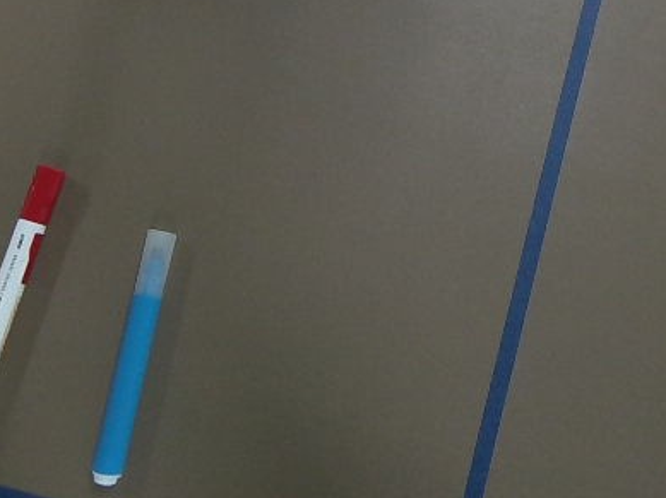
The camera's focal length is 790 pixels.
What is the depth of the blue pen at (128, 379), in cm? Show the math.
True size ≈ 13.3 cm
Edge pixels: (105, 484), (162, 231)
Size in pixels = √((162 - 105)² + (484 - 231)²) = 259 px
Depth = focal length × true size / size in pixels = 790 × 13.3 / 259 = 40.6 cm
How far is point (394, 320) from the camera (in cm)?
43.6
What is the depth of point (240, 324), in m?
0.432
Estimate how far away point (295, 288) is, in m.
0.436
